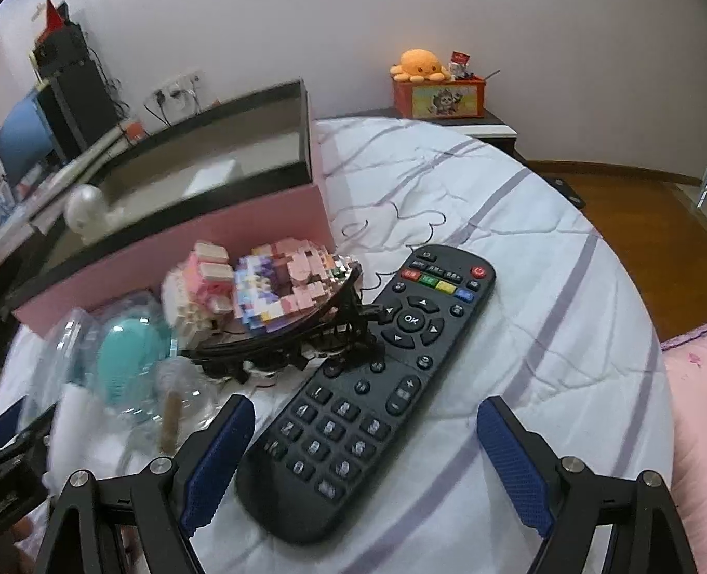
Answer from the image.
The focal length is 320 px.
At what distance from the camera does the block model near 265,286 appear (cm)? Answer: It's 14.4 cm away.
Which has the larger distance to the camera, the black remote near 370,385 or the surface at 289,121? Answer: I'd go with the surface at 289,121.
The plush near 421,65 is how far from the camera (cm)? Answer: It's roughly 91.1 cm from the lens.
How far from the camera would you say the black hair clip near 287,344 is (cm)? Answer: About 12.4 cm from the camera.
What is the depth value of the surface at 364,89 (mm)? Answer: The camera is 1151 mm from the surface at 364,89.
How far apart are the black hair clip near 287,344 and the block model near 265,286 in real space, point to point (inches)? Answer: I'd say 1.3 in.
